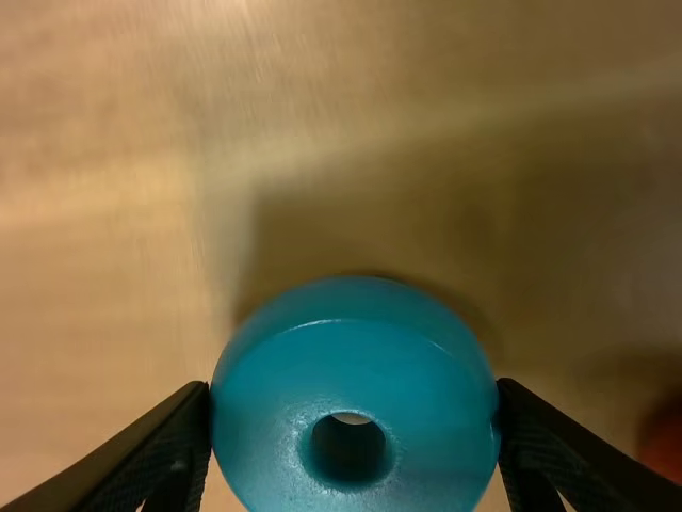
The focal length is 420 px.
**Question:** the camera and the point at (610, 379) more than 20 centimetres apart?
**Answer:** No

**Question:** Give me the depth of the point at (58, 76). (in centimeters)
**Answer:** 8.5 centimetres

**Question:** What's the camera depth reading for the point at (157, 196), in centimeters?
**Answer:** 9.3 centimetres

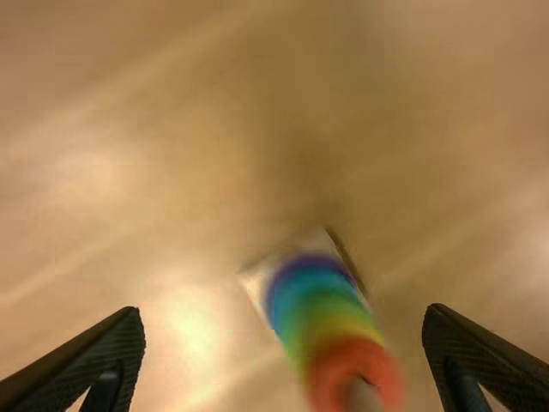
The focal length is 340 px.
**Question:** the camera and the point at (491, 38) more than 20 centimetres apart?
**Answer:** Yes

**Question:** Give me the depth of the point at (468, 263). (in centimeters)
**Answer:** 31.6 centimetres

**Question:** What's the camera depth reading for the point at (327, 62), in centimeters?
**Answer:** 30.0 centimetres

